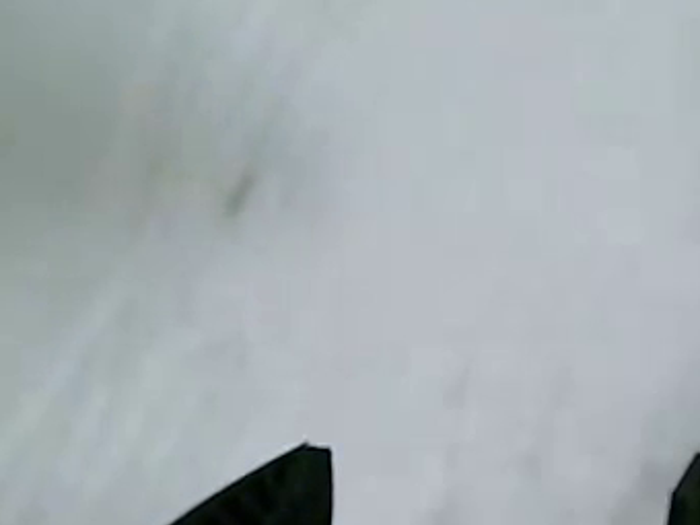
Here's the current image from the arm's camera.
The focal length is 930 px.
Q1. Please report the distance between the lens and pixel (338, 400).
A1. 20.7 cm.

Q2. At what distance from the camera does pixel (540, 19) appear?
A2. 22.5 cm.

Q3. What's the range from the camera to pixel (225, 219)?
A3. 21.1 cm.

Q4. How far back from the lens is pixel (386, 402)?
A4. 20.8 cm.

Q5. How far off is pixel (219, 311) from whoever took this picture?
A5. 20.8 cm.

